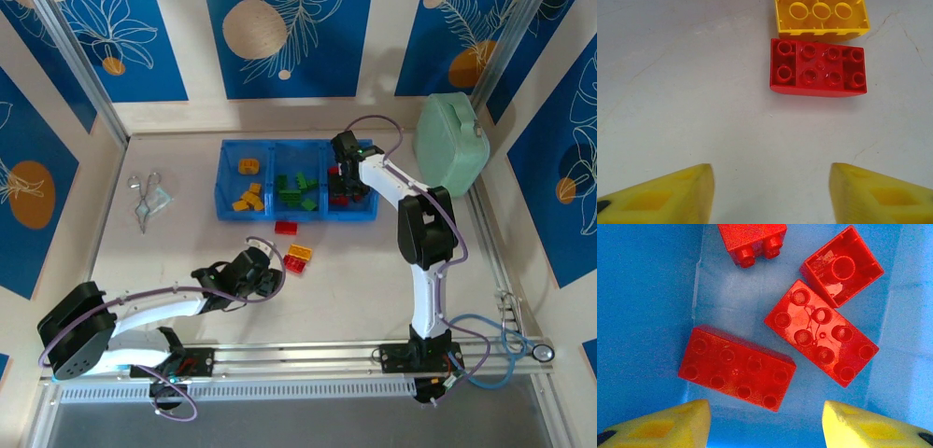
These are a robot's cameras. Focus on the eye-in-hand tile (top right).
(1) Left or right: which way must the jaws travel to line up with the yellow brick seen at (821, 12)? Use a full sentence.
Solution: Relative to the end effector, the yellow brick seen at (821, 12) falls on the right.
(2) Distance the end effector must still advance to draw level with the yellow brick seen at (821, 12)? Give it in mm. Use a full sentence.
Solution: The approach depth from the fingertips to the yellow brick seen at (821, 12) is about 94 mm.
